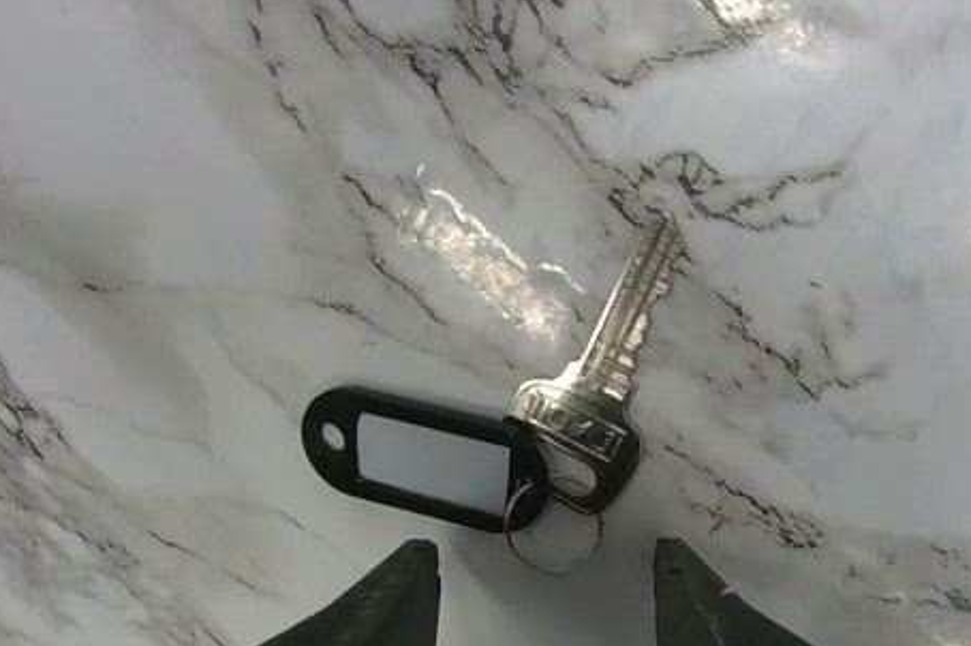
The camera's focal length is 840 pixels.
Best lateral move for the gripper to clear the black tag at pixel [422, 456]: right.
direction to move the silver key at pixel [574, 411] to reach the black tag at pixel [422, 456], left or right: left
